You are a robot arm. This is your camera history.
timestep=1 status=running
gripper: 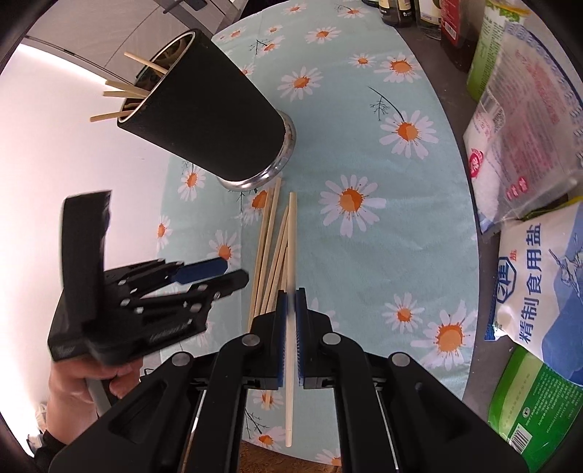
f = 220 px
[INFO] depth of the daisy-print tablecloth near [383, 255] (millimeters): 186
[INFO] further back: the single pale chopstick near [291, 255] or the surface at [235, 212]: surface at [235, 212]
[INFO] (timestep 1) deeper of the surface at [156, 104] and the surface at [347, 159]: surface at [347, 159]
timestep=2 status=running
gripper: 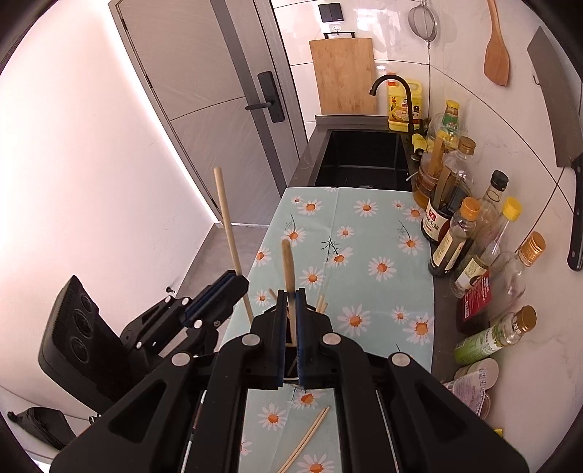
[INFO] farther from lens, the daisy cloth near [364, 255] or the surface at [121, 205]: surface at [121, 205]
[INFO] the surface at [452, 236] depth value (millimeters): 319
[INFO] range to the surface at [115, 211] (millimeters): 1027
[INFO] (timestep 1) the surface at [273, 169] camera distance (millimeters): 238
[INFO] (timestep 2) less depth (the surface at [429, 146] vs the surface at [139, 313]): surface at [429, 146]
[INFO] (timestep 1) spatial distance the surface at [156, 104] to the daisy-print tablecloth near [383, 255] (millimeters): 216
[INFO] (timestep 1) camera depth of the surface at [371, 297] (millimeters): 185
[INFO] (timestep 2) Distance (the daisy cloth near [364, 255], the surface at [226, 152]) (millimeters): 1140
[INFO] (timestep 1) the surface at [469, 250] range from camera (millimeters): 150
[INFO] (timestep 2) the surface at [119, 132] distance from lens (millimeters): 915
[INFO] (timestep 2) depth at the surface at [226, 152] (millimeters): 1287
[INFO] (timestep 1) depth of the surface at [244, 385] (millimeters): 61
